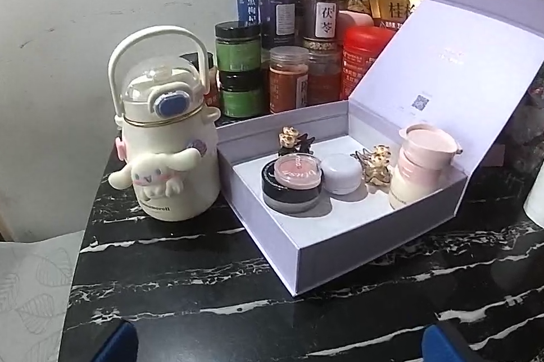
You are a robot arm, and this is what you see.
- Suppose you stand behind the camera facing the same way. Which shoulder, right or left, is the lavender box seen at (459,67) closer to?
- Right
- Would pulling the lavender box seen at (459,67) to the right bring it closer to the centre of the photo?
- No
